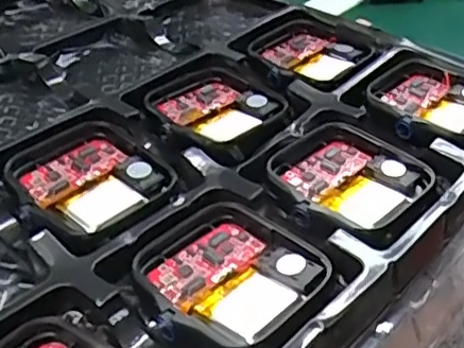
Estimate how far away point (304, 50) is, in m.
0.244
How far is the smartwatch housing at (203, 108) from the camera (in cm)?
21.9
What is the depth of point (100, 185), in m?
0.183
